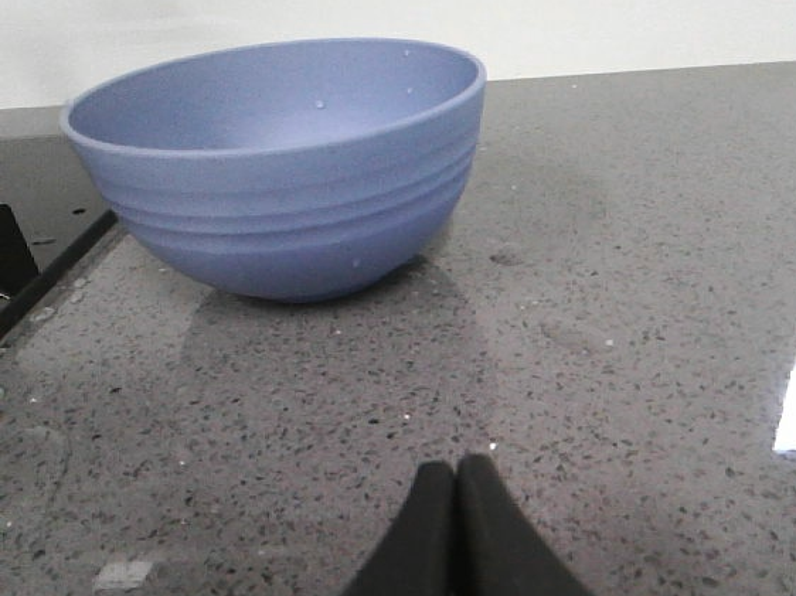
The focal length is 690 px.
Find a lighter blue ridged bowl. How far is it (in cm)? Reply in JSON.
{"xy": [275, 169], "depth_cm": 19.4}
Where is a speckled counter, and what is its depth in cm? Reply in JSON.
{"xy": [636, 350], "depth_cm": 22.8}
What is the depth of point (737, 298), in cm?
25.2
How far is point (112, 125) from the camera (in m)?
0.263
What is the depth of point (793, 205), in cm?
31.6
